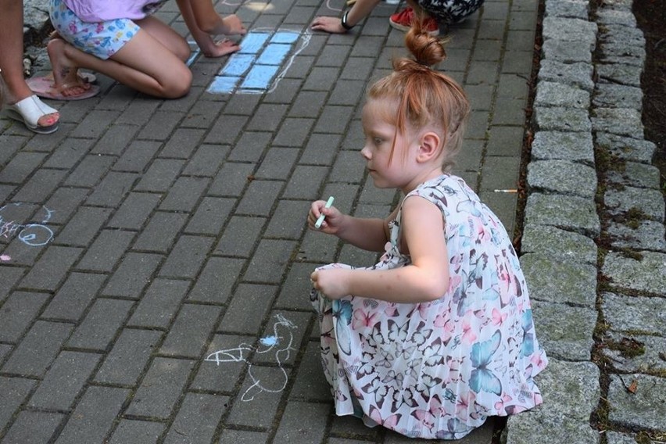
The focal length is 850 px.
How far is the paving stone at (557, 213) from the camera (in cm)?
349.4
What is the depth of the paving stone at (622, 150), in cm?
402.0
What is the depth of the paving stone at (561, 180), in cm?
370.7
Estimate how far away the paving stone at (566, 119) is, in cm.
414.5
